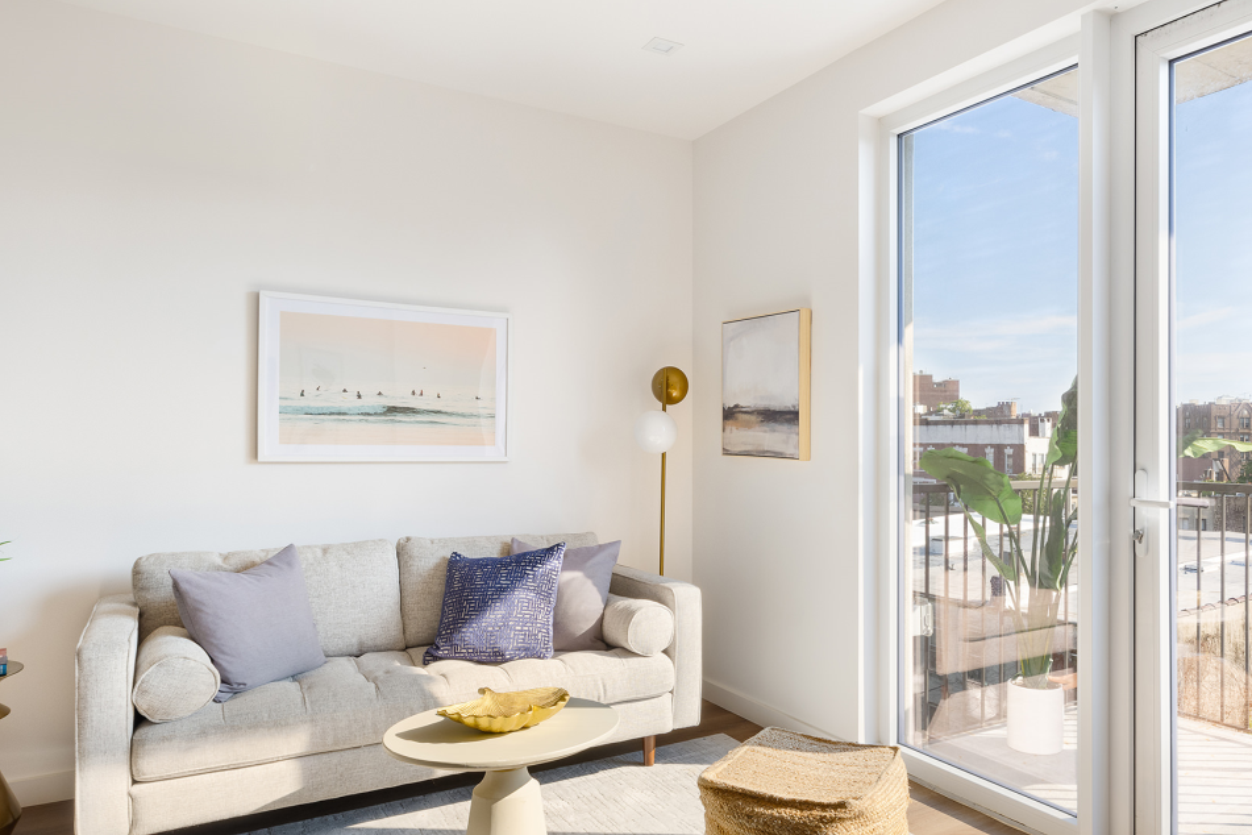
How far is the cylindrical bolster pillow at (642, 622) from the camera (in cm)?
348.2
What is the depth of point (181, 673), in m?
2.62
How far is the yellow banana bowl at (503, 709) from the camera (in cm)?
252.1
